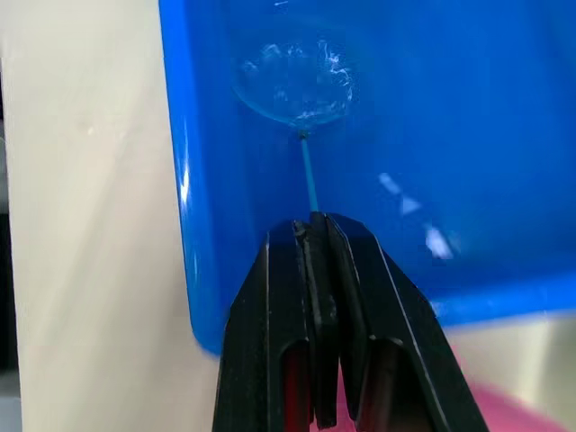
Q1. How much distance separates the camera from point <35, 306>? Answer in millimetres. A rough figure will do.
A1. 199 millimetres

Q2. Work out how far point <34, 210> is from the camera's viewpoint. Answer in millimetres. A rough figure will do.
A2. 214 millimetres

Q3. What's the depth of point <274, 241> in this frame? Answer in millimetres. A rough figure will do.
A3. 73 millimetres

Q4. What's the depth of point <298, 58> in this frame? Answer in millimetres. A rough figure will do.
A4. 176 millimetres

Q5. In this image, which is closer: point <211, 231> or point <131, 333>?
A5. point <211, 231>

